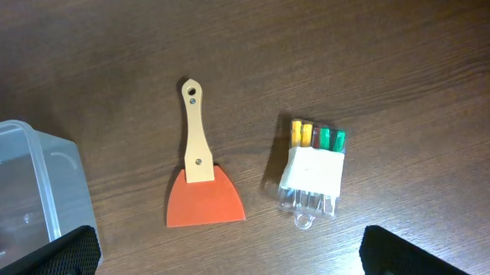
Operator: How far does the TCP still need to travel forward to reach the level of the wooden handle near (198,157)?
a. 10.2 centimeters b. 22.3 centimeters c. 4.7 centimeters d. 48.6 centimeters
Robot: b
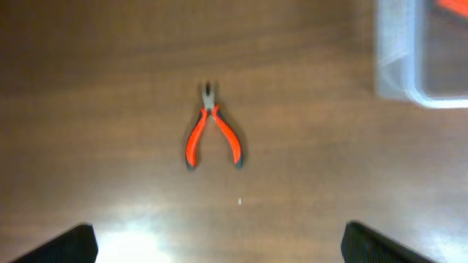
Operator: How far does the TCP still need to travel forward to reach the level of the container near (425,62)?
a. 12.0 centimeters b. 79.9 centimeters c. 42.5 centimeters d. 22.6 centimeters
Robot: d
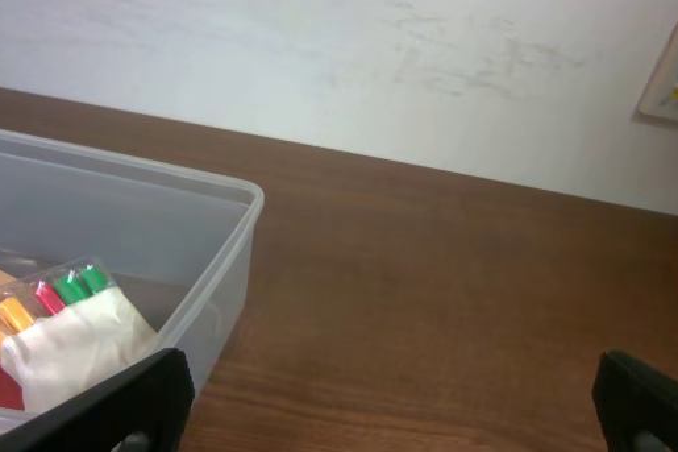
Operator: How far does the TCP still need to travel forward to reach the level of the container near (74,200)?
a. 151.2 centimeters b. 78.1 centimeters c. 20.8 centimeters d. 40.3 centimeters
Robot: c
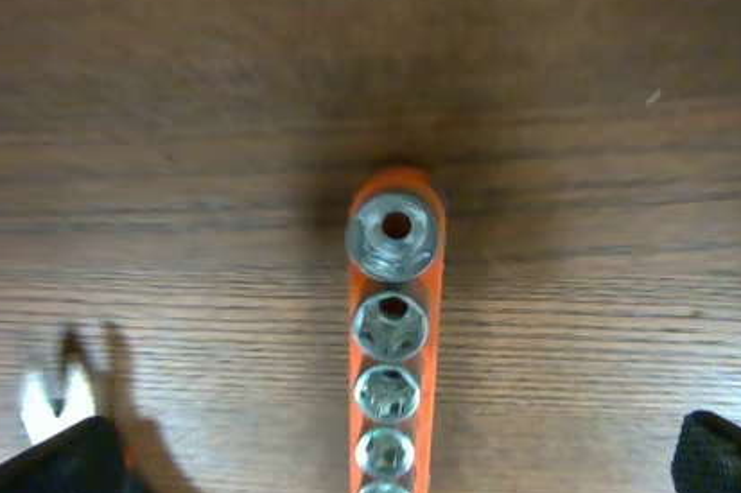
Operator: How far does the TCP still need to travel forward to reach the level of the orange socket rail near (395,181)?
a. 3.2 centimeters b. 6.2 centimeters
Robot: a
